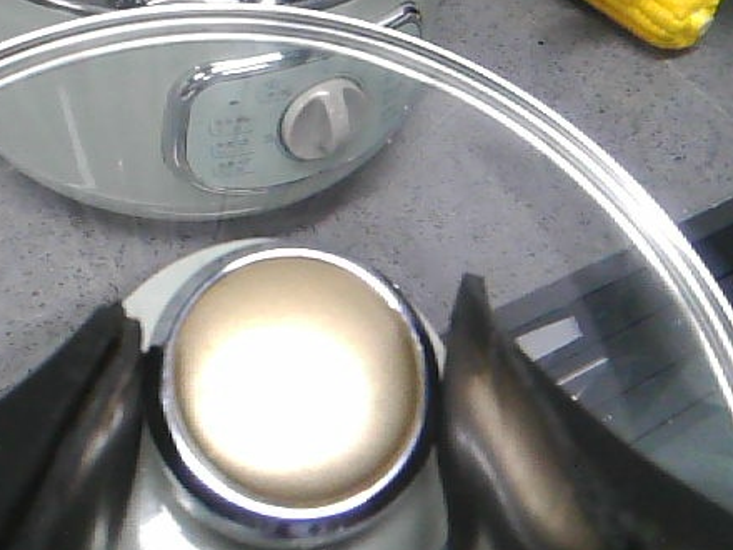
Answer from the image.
- camera range to the point at (403,539) (cm): 12.1
- depth of the point at (567,59) (cm): 50.2
- measured depth of the point at (14,255) (cm): 37.5
